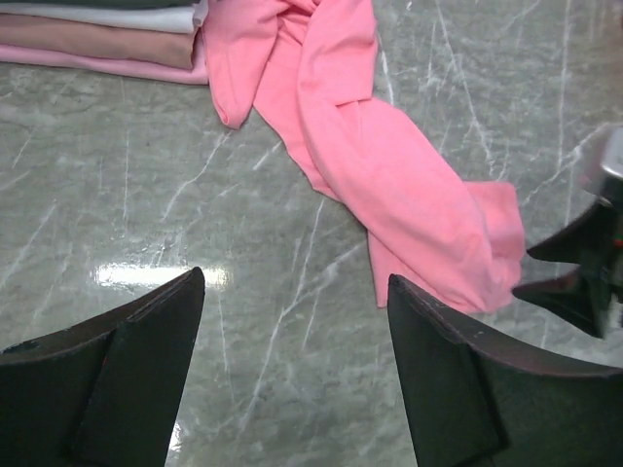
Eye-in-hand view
Operator: From this vantage point, how far off is the surface at (574, 100)?
Robot: About 521 mm.
Operator: What's the depth of the surface at (241, 175) in this frame?
Robot: About 388 mm.
Operator: Looking at this photo, what's the depth of the surface at (335, 343)?
Robot: About 369 mm.
Operator: I'd like the distance from the camera to the surface at (531, 364).
Robot: About 65 mm.
Operator: Find the distance between the surface at (283, 86) and the surface at (615, 341).
Robot: About 485 mm.
Operator: What's the range from the camera to the surface at (615, 341)?
Robot: About 442 mm.
Operator: Find the distance between the surface at (574, 100) and the surface at (531, 364).
Robot: About 599 mm.
Operator: Does the gap between the lens and the surface at (28, 117) exceed 900 mm?
Robot: Nope.
